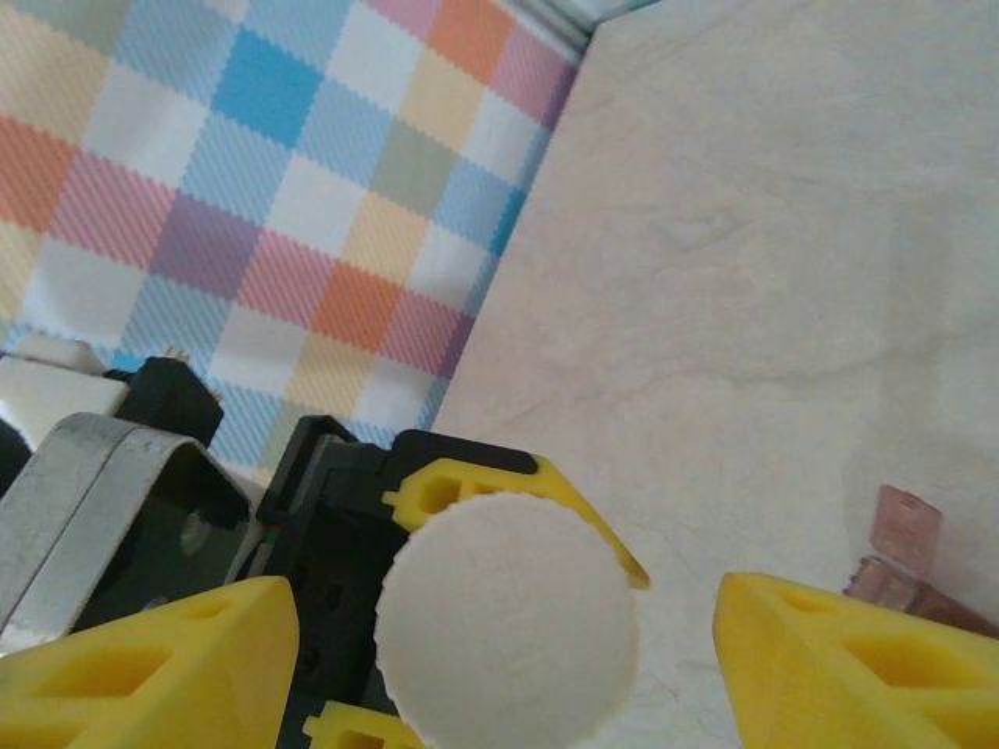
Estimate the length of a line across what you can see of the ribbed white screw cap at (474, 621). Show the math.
True size ≈ 3.9 cm
Edge pixels: (376, 621), (637, 621)
Apparent size = 637 - 376 = 261 px
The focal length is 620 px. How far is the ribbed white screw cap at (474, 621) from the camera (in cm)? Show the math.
Distance from the camera = focal length · true size / apparent size = 620 · 3.9 / 261 = 9.3 cm
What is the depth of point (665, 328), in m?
0.483
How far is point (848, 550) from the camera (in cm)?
32.8
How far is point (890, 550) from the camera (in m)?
0.289
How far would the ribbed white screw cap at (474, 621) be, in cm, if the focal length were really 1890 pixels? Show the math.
Distance from the camera = focal length · true size / apparent size = 1890 · 3.9 / 261 = 28.2 cm
